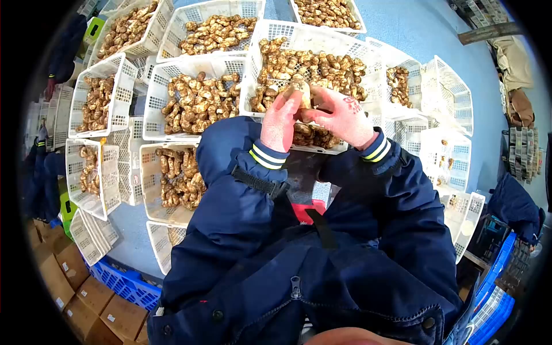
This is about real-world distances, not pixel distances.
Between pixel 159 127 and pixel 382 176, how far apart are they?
3.000ft

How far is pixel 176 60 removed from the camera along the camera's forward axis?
0.529 m

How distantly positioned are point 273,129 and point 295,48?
0.481 meters

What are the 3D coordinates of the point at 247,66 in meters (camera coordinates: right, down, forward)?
(-0.124, -0.320, 0.457)

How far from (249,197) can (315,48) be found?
2.010 feet

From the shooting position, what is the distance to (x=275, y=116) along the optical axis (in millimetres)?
294

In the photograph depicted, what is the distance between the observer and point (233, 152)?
32.4cm

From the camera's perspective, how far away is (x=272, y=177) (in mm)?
296

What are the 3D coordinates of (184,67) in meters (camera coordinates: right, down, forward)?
(-0.457, -0.459, 0.570)

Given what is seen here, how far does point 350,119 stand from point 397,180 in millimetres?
144

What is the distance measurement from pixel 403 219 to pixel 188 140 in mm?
749

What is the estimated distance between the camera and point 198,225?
0.272 m

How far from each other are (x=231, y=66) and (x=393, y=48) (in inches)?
32.85

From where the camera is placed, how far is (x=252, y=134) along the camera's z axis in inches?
13.97

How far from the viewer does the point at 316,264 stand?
20.7 cm

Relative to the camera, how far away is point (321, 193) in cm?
87.0

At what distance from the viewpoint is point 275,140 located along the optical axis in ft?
0.956

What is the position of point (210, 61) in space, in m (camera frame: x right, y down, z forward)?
(-0.319, -0.451, 0.565)
